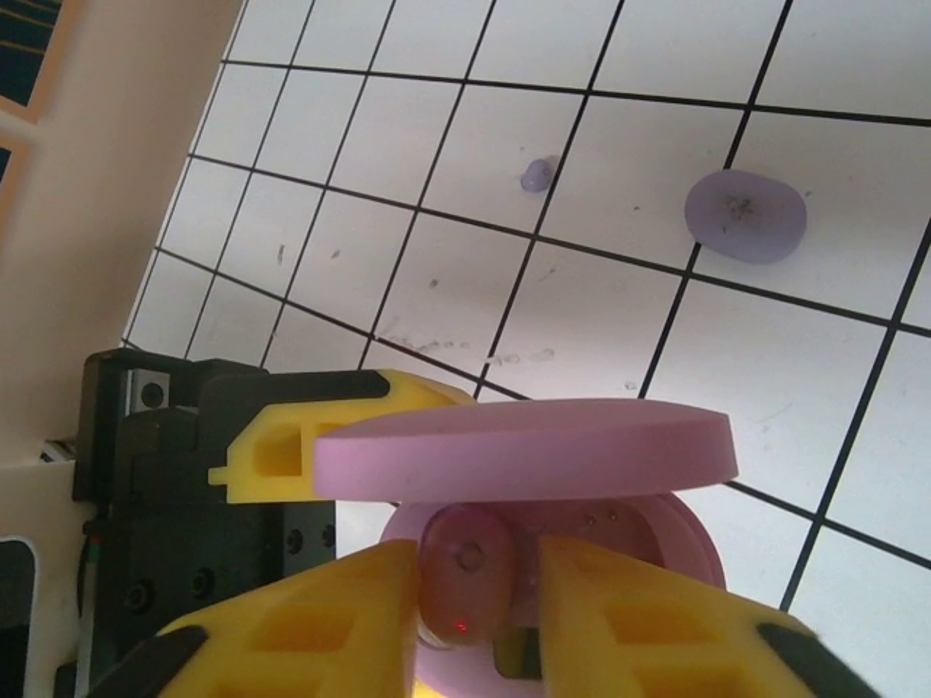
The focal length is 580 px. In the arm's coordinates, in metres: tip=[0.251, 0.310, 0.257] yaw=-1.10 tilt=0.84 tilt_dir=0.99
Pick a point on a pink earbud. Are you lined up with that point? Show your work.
Pink earbud: at (466, 579)
Where the gripper would land if lowered vertically: (477, 567)
Offset right in the picture ≈ -0.001 m
Offset up in the picture ≈ -0.002 m
Picture right, in the arm's axes = (cos(yaw), sin(yaw)) = (cos(-1.10), sin(-1.10)) = (0.454, -0.891)
Picture up, in the arm's axes = (-sin(yaw), cos(yaw)) = (0.891, 0.454)
Move = offset right × picture right + offset up × picture up = -0.001 × (0.454, -0.891) + (-0.002) × (0.891, 0.454) = (-0.002, 0.000) m
Goal = tip + move = (0.251, 0.310) + (-0.002, 0.000) = (0.249, 0.310) m
Distance to move = √((-0.002)² + 0.000²) = 0.002 m
Lined up (within 0.02 m)? 0.002 < 0.02, so yes
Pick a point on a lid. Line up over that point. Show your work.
Lid: at (524, 448)
Where the gripper would land if lowered vertically: (477, 567)
Offset right in the picture ≈ 0.021 m
Offset up in the picture ≈ 0.016 m
Picture right, in the arm's axes = (cos(yaw), sin(yaw)) = (cos(-1.10), sin(-1.10)) = (0.454, -0.891)
Picture up, in the arm's axes = (-sin(yaw), cos(yaw)) = (0.891, 0.454)
Move = offset right × picture right + offset up × picture up = 0.021 × (0.454, -0.891) + 0.016 × (0.891, 0.454) = (0.024, -0.011) m
Goal = tip + move = (0.251, 0.310) + (0.024, -0.011) = (0.275, 0.299) m
Distance to move = √(0.024² + (-0.011)²) = 0.026 m
Already lined up (within 0.02 m)? 0.026 ≥ 0.02, so no
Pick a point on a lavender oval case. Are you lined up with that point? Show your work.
Lavender oval case: at (745, 215)
Where the gripper would land if lowered vertically: (477, 567)
Offset right in the picture ≈ 0.041 m
Offset up in the picture ≈ 0.145 m
Picture right, in the arm's axes = (cos(yaw), sin(yaw)) = (cos(-1.10), sin(-1.10)) = (0.454, -0.891)
Picture up, in the arm's axes = (-sin(yaw), cos(yaw)) = (0.891, 0.454)
Move = offset right × picture right + offset up × picture up = 0.041 × (0.454, -0.891) + 0.145 × (0.891, 0.454) = (0.148, 0.029) m
Goal = tip + move = (0.251, 0.310) + (0.148, 0.029) = (0.399, 0.339) m
Distance to move = √(0.148² + 0.029²) = 0.151 m
Lined up (within 0.02 m)? 0.151 ≥ 0.02, so no
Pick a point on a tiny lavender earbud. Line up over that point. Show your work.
Tiny lavender earbud: at (537, 176)
Where the gripper would land if lowered vertically: (477, 567)
Offset right in the picture ≈ -0.074 m (as if seen from straight overhead; perspective puts the point's pixel right of the landing spot)
Offset up in the picture ≈ 0.209 m
Picture right, in the arm's axes = (cos(yaw), sin(yaw)) = (cos(-1.10), sin(-1.10)) = (0.454, -0.891)
Picture up, in the arm's axes = (-sin(yaw), cos(yaw)) = (0.891, 0.454)
Move = offset right × picture right + offset up × picture up = -0.074 × (0.454, -0.891) + 0.209 × (0.891, 0.454) = (0.153, 0.161) m
Goal = tip + move = (0.251, 0.310) + (0.153, 0.161) = (0.404, 0.471) m
Distance to move = √(0.153² + 0.161²) = 0.222 m
Already lined up (within 0.02 m)? 0.222 ≥ 0.02, so no
